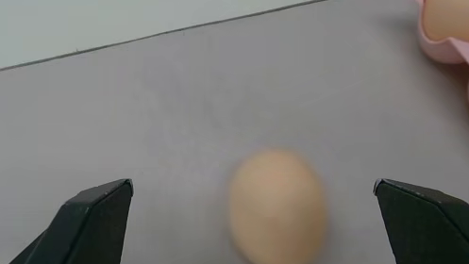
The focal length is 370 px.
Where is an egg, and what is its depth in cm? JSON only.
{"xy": [277, 211], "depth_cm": 14.1}
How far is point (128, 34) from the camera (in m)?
0.222
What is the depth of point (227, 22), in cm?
22.8
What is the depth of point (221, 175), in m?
0.182
